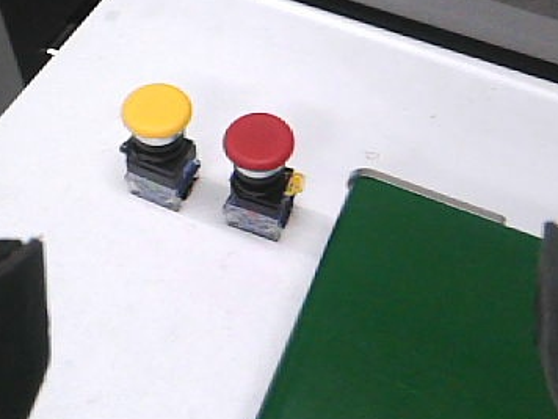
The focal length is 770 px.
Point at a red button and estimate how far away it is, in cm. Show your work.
Location: (256, 140)
Edges: (224, 142), (293, 142)
Size in the image = 293 − 224 = 69 px
Real size ≈ 3.6 cm
Distance from the camera = focal length × real size / size in the image = 770 × 3.6 / 69 = 40.2 cm
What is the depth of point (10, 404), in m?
0.095
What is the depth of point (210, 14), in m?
0.575
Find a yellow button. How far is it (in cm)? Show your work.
Location: (155, 109)
Edges: (123, 110), (192, 110)
Size in the image = 192 − 123 = 69 px
Real size ≈ 3.7 cm
Distance from the camera = focal length × real size / size in the image = 770 × 3.7 / 69 = 41.3 cm
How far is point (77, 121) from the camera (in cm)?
50.3
